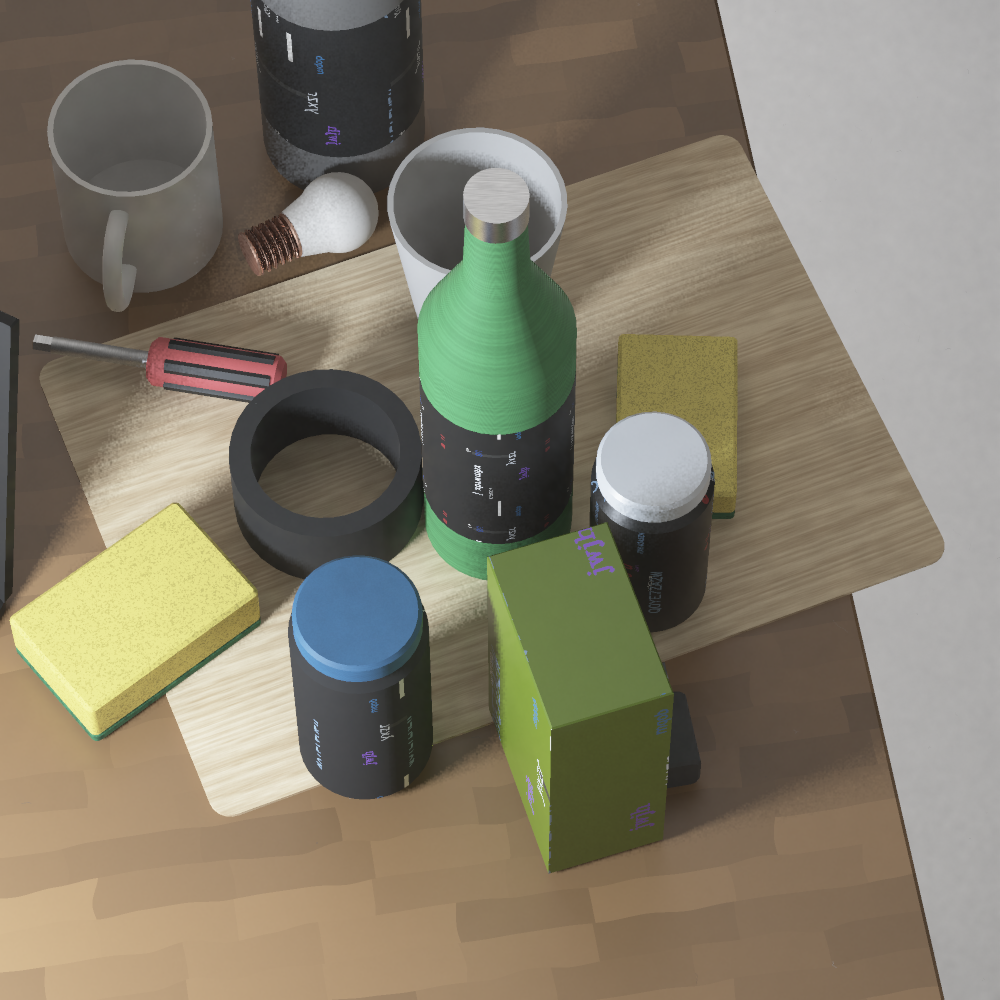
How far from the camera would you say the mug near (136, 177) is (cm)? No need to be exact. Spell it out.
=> two hundred twenty-seven centimetres
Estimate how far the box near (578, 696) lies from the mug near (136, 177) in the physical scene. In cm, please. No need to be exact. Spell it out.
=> forty-eight centimetres
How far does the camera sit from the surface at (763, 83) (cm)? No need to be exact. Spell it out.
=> three hundred ten centimetres
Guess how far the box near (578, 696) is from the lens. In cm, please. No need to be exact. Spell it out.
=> one hundred ninety-four centimetres
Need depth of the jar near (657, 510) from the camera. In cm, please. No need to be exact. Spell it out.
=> two hundred three centimetres
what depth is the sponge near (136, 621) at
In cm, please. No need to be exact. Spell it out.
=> two hundred eleven centimetres
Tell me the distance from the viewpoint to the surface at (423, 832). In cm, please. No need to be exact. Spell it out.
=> two hundred nine centimetres
